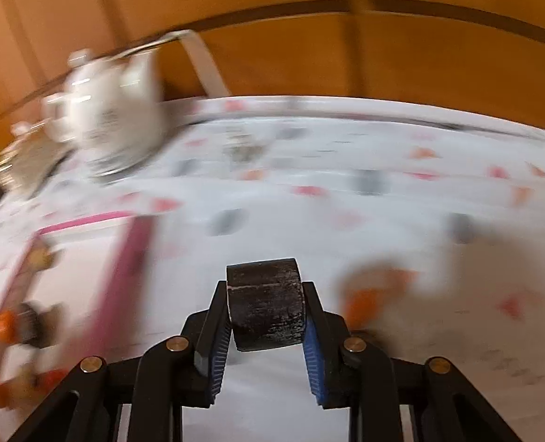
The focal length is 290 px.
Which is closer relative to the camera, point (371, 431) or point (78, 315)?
point (371, 431)

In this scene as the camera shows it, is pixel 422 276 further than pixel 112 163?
No

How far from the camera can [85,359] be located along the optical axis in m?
0.064

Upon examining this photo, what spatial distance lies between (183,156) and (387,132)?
26.3 cm

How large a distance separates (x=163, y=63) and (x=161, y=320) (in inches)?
15.35

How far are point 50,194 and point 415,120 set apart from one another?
597 mm

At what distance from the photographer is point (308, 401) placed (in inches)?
6.08

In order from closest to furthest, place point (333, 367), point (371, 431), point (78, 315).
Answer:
point (371, 431), point (333, 367), point (78, 315)

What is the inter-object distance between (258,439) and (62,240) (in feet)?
1.065

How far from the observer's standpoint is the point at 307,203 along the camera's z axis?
262 mm

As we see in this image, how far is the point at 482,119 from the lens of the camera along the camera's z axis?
0.281 metres

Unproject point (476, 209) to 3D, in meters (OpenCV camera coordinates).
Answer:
(0.192, -0.009, 0.222)

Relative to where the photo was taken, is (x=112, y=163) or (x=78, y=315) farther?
(x=112, y=163)

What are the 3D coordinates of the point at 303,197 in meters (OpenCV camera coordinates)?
(0.028, -0.022, 0.266)

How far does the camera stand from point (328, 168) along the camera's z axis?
0.292 meters

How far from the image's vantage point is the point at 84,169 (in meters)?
0.432

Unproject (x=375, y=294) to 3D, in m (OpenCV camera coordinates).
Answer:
(0.076, 0.054, 0.198)

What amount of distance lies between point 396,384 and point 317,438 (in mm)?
115

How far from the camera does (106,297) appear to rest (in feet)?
0.657

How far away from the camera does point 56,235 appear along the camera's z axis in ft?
0.973

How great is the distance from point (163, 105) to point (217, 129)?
132mm

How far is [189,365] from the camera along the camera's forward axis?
0.073m

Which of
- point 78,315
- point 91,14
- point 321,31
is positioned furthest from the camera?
point 91,14
